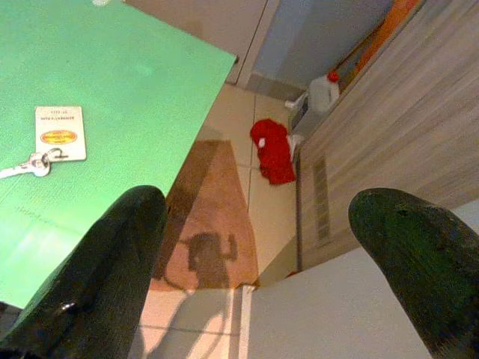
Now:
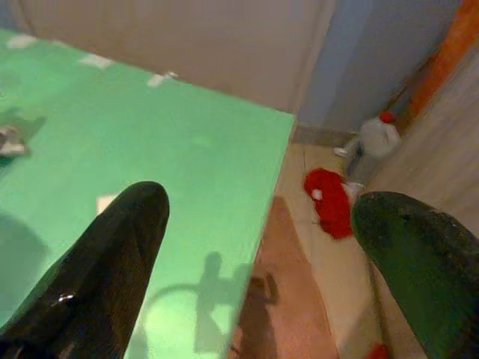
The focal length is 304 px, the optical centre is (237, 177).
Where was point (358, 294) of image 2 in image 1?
[284, 232]
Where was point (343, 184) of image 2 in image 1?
[287, 136]
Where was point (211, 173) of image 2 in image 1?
[148, 98]
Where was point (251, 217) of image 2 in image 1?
[179, 140]
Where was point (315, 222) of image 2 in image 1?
[256, 167]
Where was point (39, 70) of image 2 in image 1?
out of view
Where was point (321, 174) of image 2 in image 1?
[268, 124]
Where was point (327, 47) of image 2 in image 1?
out of view
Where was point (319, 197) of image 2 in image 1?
[262, 145]
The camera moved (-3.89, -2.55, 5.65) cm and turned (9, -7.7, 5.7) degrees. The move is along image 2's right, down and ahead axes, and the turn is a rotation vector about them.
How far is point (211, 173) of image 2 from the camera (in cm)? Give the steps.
In image 1: (148, 98)
Lens distortion: small
Without the rotation = (148, 98) rotated by (-9, 7.7, -5.7) degrees = (188, 156)
Disparity in x = 188 - 211 = -23 px
Pixels from centre = 188 - 237 = -49 px
Depth = (focal length * move right - pixels from centre * move ahead) / disparity = (304 * (-3.89) - (-49) * 5.65) / (-23) = (-1182.56 - (-276.85)) / (-23) = -905.71 / (-23) = 39.4 cm
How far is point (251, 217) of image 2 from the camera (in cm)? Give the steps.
In image 1: (179, 140)
Lens distortion: small
Without the rotation = (179, 140) rotated by (-9, 7.7, -5.7) degrees = (220, 192)
Disparity in x = 220 - 251 = -31 px
Pixels from centre = 220 - 237 = -17 px
Depth = (focal length * move right - pixels from centre * move ahead) / disparity = (304 * (-3.89) - (-17) * 5.65) / (-31) = (-1182.56 - (-96.05)) / (-31) = -1086.51 / (-31) = 35.0 cm
